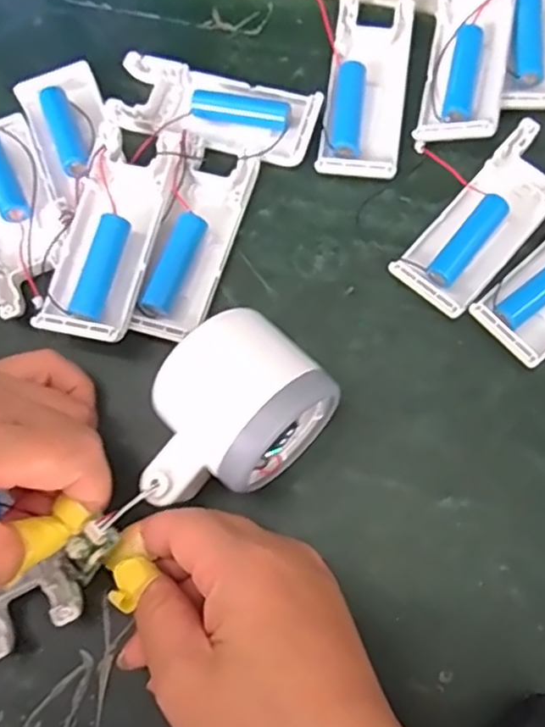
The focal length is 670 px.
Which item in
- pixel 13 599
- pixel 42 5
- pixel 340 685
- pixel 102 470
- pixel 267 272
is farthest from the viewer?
pixel 42 5

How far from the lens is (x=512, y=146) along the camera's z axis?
0.321 meters

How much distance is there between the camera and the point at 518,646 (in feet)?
0.862

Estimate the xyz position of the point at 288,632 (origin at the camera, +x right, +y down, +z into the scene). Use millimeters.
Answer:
(6, 87, 217)

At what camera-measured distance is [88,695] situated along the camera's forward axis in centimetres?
28.0

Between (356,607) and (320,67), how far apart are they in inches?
10.55

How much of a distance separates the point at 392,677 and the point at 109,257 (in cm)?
21.6

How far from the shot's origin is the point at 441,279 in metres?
0.304

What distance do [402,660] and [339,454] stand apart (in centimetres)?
8.8

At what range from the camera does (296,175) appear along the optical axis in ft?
1.117

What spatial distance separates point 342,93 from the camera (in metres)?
0.337

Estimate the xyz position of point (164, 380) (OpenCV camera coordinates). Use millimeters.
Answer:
(-41, 7, 267)

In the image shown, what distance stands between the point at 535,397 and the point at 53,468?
20.1cm

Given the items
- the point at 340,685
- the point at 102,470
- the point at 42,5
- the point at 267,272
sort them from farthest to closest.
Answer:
the point at 42,5
the point at 267,272
the point at 102,470
the point at 340,685

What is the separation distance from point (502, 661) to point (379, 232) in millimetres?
197

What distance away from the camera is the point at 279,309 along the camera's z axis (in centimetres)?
32.5

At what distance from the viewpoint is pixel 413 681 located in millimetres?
264

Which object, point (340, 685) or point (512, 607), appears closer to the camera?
point (340, 685)

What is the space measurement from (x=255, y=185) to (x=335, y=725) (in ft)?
0.798

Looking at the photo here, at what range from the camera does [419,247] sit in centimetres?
31.6

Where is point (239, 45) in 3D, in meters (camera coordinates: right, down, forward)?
(-0.016, -0.170, 0.364)

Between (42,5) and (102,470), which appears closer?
(102,470)
